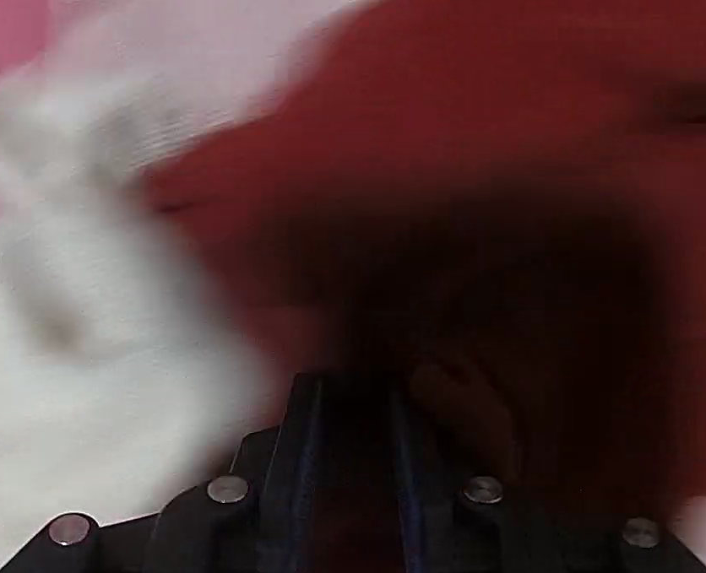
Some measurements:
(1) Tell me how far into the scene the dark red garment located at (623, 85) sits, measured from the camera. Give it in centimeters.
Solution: Around 13.4 cm.
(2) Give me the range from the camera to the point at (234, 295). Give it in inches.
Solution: The point at (234, 295) sits about 5.6 in away.
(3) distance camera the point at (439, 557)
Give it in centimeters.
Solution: It's 7.2 cm away.
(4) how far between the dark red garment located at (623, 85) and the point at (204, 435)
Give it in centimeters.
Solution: Somewhere around 16.1 cm.
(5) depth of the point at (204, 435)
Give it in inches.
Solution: The camera is 5.4 in from the point at (204, 435).
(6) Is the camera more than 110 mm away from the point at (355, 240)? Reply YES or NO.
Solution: YES
